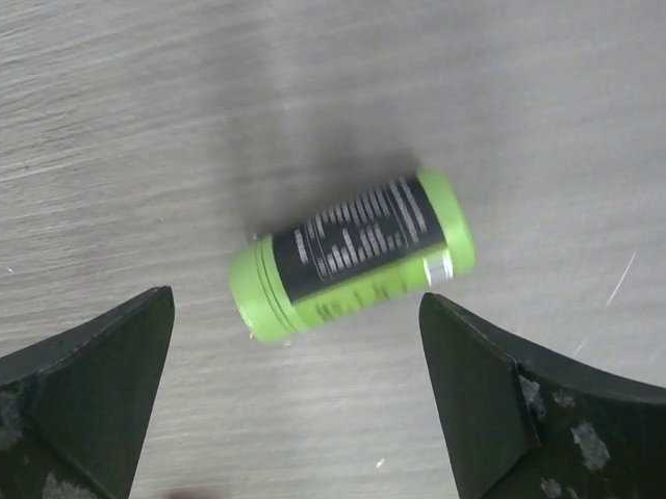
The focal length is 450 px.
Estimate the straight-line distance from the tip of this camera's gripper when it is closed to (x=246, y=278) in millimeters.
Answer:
62

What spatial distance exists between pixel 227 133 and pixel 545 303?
193 mm

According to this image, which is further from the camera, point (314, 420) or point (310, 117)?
point (314, 420)

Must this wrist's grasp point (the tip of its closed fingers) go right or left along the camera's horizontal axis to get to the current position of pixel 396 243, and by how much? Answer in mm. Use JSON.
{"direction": "right", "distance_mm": 41}

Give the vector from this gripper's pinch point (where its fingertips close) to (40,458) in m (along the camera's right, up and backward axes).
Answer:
(-0.036, -0.019, 0.076)

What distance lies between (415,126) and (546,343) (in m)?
0.137

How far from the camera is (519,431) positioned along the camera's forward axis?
0.085 m

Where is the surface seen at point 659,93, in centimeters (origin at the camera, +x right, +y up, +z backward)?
(15.5, 7.5, -22.5)

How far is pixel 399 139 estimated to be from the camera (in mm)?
234

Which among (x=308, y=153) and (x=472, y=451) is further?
(x=308, y=153)

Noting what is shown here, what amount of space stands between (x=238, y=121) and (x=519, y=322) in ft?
0.610

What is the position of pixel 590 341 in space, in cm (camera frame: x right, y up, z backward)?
(13.8, -4.9, -25.0)

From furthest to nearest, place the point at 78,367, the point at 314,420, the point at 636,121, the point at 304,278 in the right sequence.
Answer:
1. the point at 314,420
2. the point at 636,121
3. the point at 304,278
4. the point at 78,367

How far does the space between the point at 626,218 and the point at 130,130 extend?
265 mm

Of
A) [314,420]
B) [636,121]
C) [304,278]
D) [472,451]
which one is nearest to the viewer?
[472,451]

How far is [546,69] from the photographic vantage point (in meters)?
0.225

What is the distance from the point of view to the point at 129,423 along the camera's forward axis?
112mm

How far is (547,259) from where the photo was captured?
0.243m

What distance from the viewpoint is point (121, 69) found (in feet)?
0.767

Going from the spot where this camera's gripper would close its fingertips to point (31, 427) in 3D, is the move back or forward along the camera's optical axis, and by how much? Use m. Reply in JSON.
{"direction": "back", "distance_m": 0.078}

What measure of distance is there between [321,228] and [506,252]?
10.4 centimetres

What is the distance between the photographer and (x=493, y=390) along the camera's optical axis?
0.312 ft

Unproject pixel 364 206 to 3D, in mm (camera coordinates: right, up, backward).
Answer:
(14, 19, -204)

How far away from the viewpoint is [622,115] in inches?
8.96

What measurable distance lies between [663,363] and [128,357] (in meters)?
0.269

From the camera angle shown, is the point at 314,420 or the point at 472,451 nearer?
the point at 472,451

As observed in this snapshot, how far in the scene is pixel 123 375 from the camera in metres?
0.108
